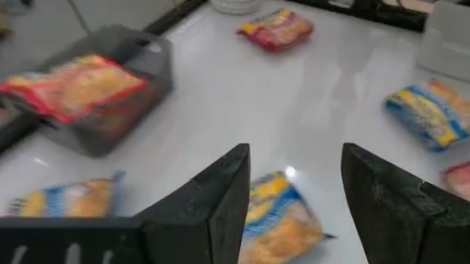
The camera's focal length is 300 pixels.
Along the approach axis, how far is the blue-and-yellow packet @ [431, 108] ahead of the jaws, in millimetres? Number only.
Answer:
332
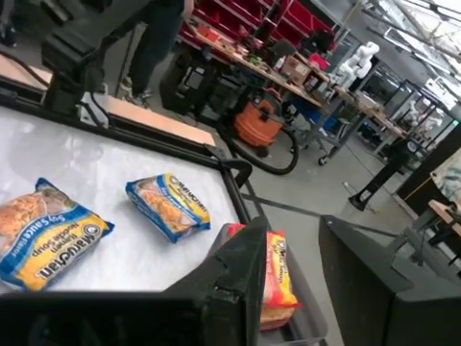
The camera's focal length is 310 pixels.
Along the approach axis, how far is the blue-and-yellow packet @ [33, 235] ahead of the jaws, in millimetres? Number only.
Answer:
208
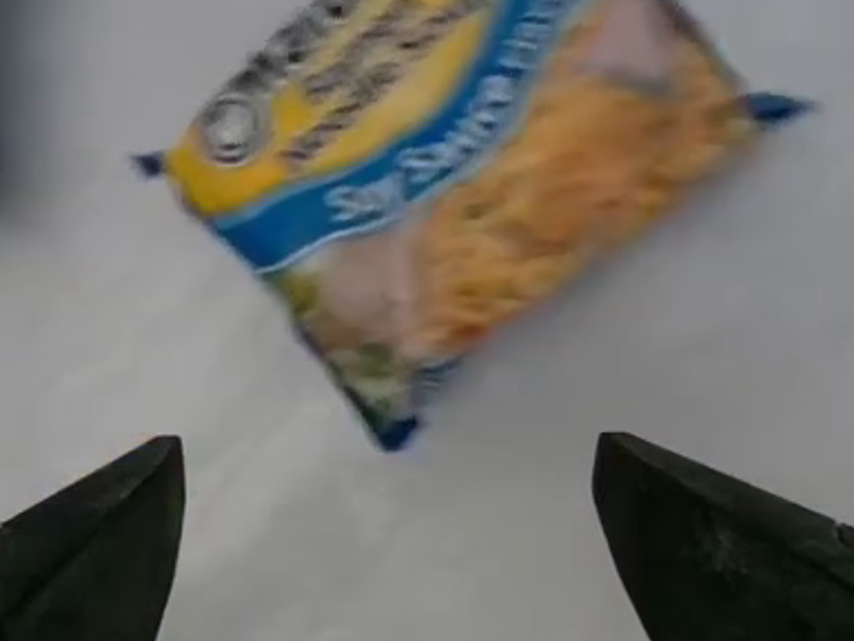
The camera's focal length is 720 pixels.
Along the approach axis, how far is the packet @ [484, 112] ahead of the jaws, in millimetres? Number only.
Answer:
86
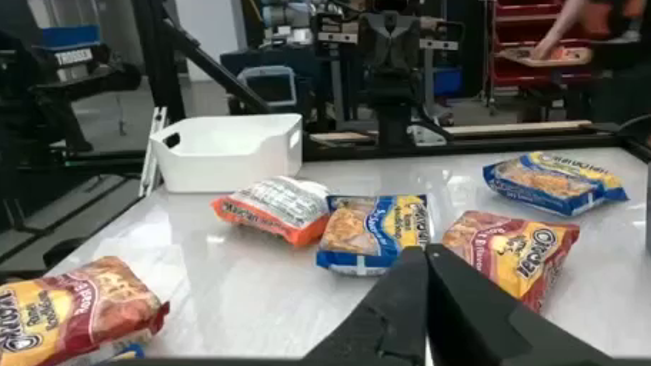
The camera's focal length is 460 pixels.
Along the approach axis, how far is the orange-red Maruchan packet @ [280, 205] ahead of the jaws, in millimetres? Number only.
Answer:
352
